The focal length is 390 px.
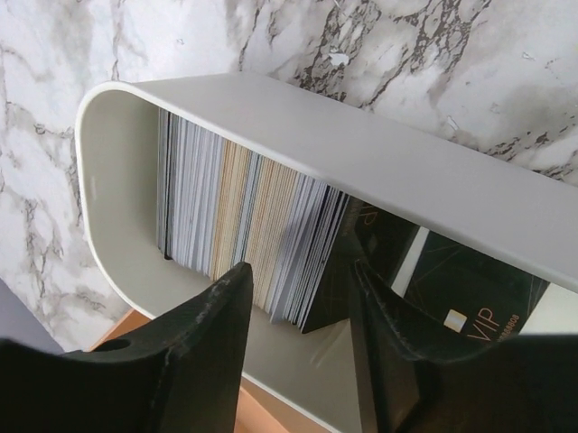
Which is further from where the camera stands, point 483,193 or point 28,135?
point 28,135

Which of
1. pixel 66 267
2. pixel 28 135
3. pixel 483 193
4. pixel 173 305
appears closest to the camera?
pixel 483 193

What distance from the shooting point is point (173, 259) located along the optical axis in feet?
0.64

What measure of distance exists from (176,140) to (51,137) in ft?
0.66

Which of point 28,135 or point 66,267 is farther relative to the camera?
point 66,267

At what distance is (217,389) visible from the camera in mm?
91

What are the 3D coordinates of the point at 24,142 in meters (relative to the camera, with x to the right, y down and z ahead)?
(-0.213, -0.060, 0.334)

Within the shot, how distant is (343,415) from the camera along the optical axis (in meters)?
0.15

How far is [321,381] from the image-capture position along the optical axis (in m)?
0.16

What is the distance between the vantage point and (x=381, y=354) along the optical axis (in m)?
0.08

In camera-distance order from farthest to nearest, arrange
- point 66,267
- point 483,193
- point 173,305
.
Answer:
point 66,267, point 173,305, point 483,193

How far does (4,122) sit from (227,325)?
1.109 feet

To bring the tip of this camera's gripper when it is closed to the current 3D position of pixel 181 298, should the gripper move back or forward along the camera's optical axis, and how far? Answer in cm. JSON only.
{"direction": "forward", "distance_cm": 3.2}

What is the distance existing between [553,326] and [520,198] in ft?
0.25

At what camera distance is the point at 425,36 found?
151 mm

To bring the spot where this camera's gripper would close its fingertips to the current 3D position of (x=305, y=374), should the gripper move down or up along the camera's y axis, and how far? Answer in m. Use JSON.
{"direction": "down", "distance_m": 0.045}

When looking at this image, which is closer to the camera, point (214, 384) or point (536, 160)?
point (214, 384)

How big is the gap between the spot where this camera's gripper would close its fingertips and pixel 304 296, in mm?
21

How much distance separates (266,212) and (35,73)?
0.24m

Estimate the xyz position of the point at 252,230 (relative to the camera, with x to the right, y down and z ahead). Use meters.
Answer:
(-0.015, 0.006, 0.164)

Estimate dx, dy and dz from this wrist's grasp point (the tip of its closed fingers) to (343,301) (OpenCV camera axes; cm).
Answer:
(1.9, 1.7, 2.0)

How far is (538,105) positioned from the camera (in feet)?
0.46

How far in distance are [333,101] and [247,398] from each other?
20.2 cm

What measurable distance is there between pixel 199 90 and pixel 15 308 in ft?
1.64

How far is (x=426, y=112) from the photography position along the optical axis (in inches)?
6.36

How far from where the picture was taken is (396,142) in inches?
5.62

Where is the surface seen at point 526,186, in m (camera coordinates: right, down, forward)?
(0.083, -0.011, 0.131)
